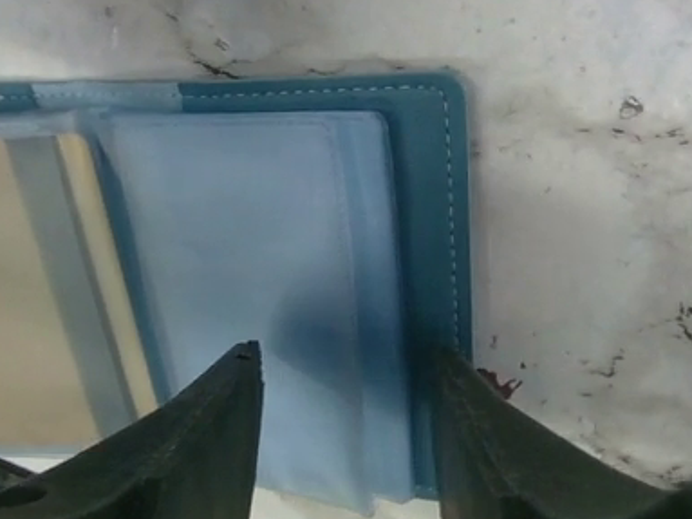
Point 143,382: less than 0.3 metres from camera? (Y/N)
Y
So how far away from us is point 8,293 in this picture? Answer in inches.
7.0
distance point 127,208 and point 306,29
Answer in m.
0.057
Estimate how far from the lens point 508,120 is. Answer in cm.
13.4
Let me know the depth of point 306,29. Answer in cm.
14.0
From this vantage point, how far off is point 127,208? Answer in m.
0.160
